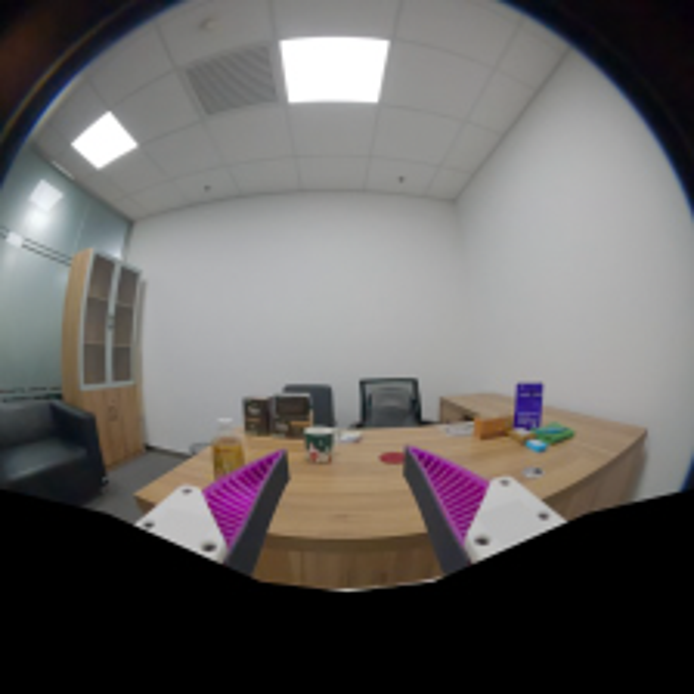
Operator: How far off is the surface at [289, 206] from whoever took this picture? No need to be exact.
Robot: about 217 cm
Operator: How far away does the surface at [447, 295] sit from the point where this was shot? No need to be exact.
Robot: about 222 cm
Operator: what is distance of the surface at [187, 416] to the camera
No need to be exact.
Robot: about 203 cm
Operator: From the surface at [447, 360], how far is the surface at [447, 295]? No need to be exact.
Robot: about 56 cm
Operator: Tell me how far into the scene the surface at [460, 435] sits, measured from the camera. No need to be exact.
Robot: about 93 cm
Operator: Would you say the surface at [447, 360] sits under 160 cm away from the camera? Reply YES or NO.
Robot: NO
